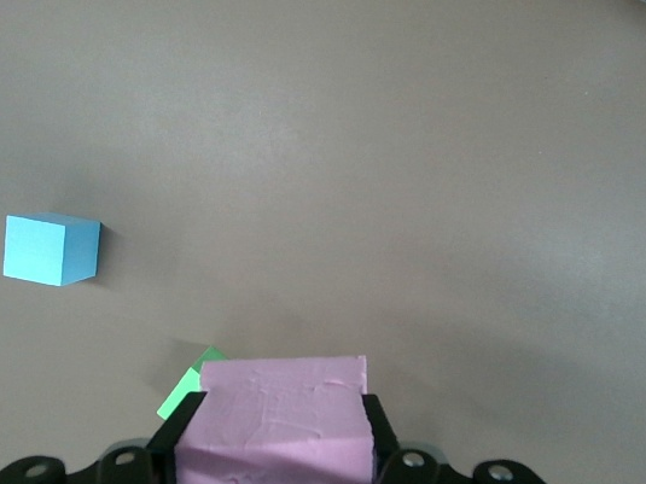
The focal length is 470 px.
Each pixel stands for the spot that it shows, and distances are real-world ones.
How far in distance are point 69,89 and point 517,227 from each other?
0.467 meters

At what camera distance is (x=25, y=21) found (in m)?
0.468

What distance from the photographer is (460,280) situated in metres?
0.462

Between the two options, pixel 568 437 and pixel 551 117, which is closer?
pixel 551 117

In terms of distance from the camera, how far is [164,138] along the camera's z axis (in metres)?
0.469

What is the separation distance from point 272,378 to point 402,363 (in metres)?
0.341

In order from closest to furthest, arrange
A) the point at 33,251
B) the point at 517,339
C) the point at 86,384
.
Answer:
1. the point at 33,251
2. the point at 517,339
3. the point at 86,384

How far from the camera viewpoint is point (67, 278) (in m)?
0.441

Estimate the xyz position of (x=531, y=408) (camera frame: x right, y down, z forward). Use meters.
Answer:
(0.210, 0.168, 0.469)

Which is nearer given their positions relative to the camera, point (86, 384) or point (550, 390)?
point (550, 390)

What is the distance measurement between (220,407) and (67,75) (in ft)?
1.500

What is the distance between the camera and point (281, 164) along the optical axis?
0.464 metres

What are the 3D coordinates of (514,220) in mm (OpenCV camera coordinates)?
(183, -21, 452)

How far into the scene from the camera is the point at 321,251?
18.48 inches

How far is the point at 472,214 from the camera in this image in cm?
45.5

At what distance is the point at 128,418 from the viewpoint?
50.5cm

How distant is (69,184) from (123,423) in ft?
0.875
